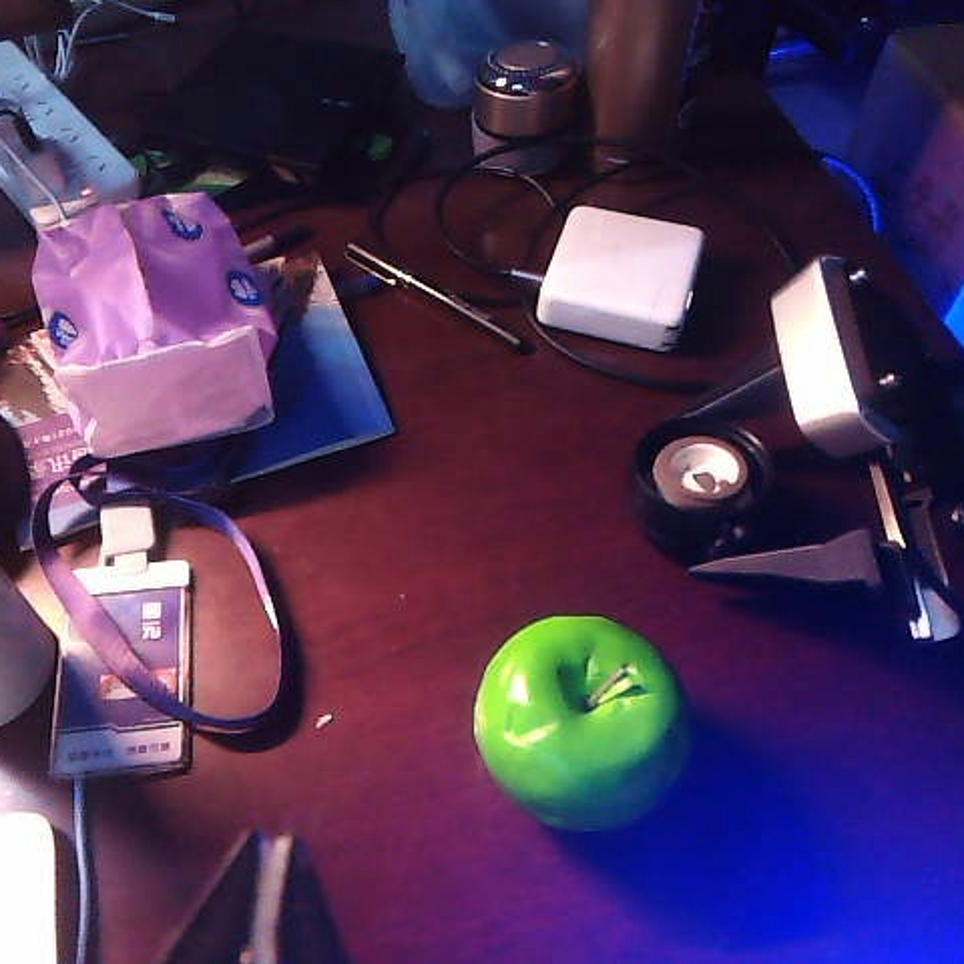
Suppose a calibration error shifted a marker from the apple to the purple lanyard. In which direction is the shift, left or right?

left

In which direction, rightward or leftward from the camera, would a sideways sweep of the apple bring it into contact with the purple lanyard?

leftward

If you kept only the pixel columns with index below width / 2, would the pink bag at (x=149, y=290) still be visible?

yes

